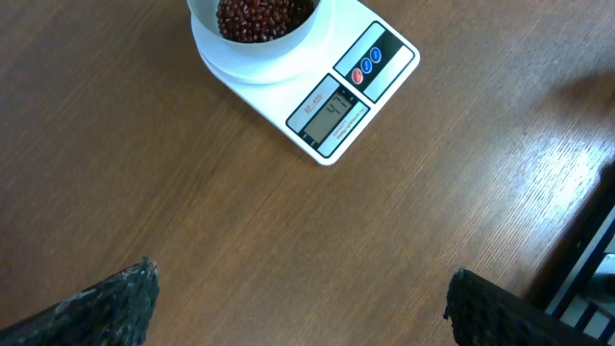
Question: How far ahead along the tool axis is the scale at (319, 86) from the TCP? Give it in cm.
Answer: The forward distance from the fingertips along the tool axis to the scale at (319, 86) is 24.6 cm.

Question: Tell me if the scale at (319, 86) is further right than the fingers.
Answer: Yep

